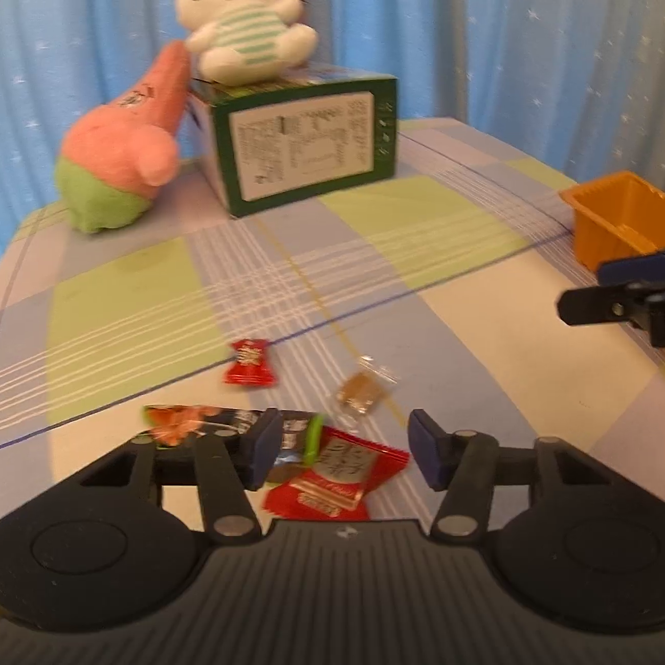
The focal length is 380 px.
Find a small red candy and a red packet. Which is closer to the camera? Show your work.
Small red candy: at (249, 363), depth ≈ 23.2 cm
Red packet: at (340, 475), depth ≈ 16.1 cm
Compare the depths: 16.1 < 23.2
Closer: red packet
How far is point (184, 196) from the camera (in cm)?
42.0
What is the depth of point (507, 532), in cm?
5.6
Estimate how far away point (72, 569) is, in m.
0.040
